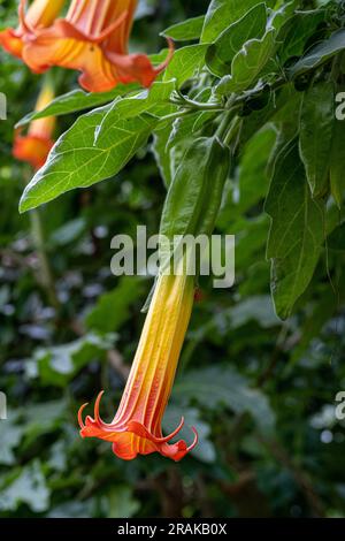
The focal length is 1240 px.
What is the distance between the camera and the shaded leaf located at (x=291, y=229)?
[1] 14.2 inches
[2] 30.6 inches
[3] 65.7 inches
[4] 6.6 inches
[2]
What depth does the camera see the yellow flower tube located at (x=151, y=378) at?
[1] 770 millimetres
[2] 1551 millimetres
[1]
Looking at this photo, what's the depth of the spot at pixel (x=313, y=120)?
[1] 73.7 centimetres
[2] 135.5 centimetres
[1]
